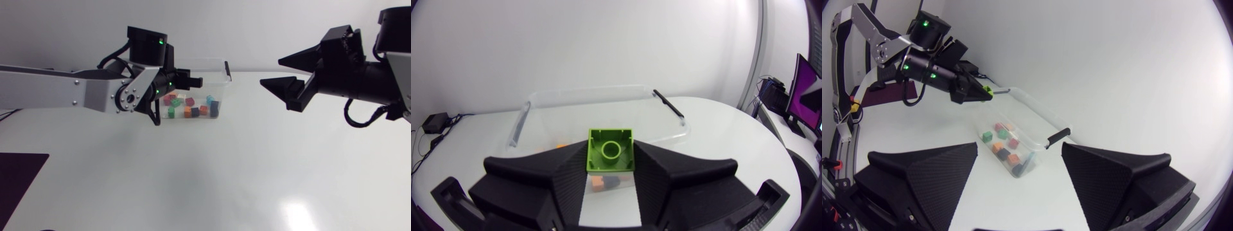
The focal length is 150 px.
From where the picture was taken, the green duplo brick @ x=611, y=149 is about 98 mm away.
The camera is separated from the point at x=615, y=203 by 257 mm.
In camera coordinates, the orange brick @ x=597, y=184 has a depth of 258 mm.
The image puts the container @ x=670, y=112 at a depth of 257 mm.
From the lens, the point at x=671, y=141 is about 190 mm away.
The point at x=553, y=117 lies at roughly 320 mm from the camera.
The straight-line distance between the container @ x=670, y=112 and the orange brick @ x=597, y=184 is 200 mm.
